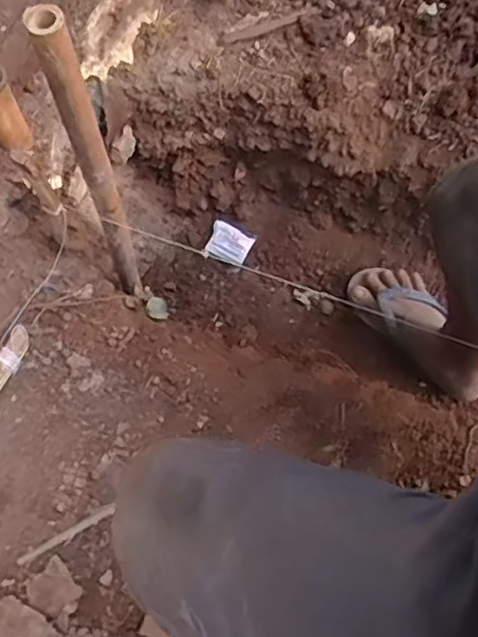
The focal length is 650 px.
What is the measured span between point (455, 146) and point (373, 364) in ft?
1.26

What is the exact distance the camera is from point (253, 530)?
49.2 cm

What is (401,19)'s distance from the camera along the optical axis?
1.00 metres

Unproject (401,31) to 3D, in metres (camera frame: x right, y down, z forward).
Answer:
(0.258, -0.453, 0.995)

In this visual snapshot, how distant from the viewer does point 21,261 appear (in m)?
0.85

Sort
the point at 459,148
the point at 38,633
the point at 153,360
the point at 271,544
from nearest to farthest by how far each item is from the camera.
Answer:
1. the point at 271,544
2. the point at 38,633
3. the point at 153,360
4. the point at 459,148

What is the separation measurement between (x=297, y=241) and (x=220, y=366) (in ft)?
1.22

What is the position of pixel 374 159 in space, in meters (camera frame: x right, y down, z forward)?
(0.212, -0.249, 1.003)

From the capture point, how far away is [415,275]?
1136 mm

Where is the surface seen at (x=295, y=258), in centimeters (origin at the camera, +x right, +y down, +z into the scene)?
(10.1, -10.9, 117.0)

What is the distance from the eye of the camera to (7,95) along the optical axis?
2.467 ft

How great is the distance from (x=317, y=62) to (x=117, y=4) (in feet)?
1.04

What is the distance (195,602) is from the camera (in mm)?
502

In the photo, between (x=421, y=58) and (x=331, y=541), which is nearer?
(x=331, y=541)

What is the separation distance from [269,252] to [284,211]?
7.9 centimetres

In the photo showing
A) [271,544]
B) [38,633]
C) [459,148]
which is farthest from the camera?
[459,148]

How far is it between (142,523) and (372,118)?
706mm

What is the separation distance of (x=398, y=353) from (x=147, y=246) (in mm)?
463

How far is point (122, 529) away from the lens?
56.5 centimetres

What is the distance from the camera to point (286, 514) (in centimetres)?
50.8

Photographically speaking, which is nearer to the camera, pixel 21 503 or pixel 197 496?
pixel 197 496

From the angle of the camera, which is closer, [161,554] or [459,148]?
[161,554]

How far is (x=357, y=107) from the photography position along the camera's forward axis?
0.98m
